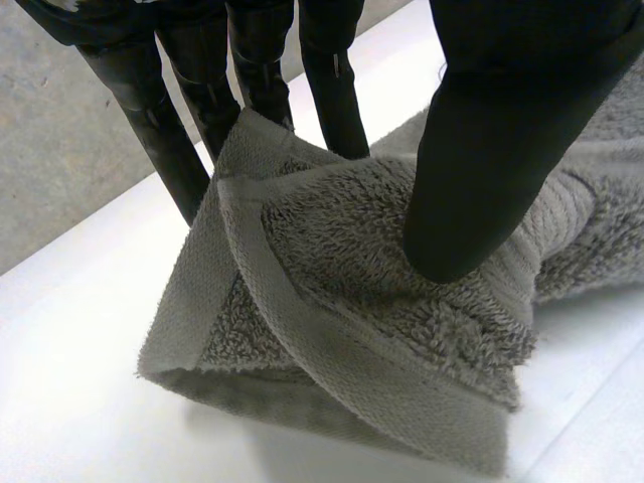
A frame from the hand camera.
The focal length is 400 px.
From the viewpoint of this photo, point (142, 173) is 21.2 inches away.
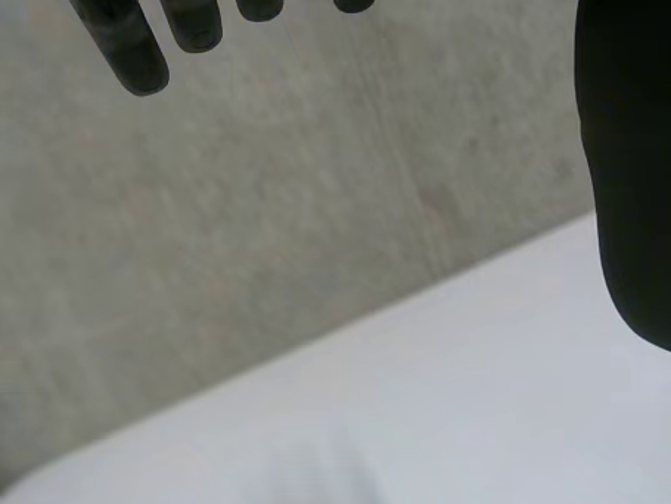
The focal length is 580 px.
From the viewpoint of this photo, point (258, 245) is 27.2 inches away.
